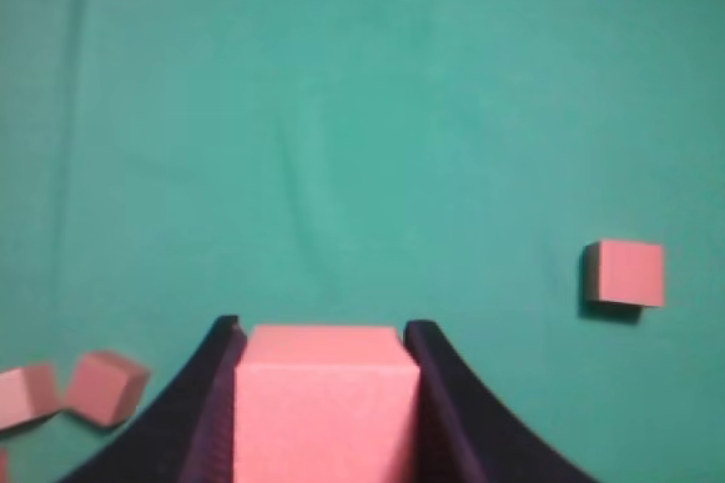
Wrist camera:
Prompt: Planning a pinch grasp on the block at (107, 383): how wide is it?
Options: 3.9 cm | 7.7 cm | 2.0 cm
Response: 3.9 cm

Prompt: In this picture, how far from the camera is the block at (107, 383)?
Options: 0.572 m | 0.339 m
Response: 0.339 m

